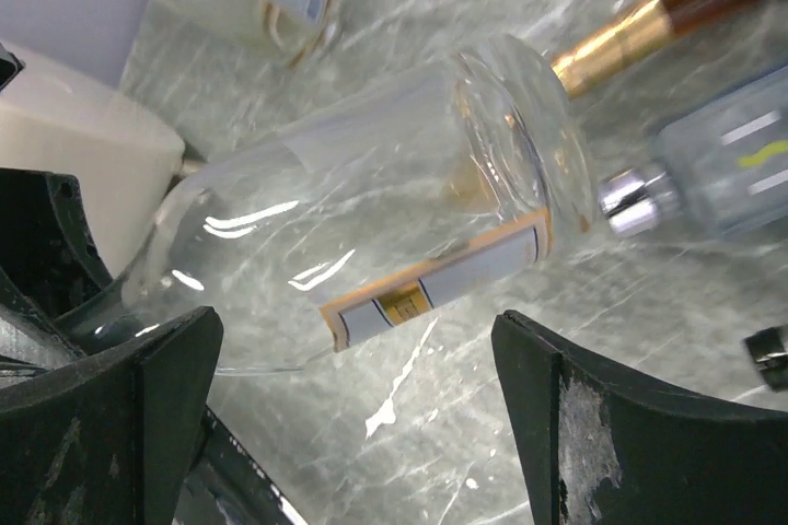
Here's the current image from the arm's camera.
### Need to move the gripper toward the bottle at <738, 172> — which way sideways should it go? Return JSON.
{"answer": "right"}

### The silver cap at <630, 207> stays still: does the gripper need to go right to line up with it? Return JSON.
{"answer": true}

### Can you tell me whether moving the gripper 6 cm forward would bring its fingertips beyond the bottle? Return JSON.
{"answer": false}

### Can you tell me whether moving the gripper 20 cm forward would bring its fingertips beyond the silver cap at <630, 207>? Return JSON.
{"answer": true}

